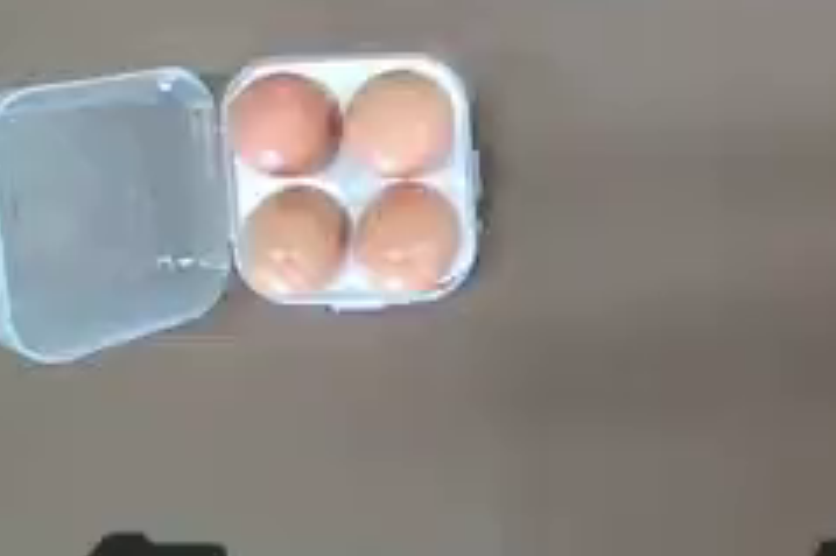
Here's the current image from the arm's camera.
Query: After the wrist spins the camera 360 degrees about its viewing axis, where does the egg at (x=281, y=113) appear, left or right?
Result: left
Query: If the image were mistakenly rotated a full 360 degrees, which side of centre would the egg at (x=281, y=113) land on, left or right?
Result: left
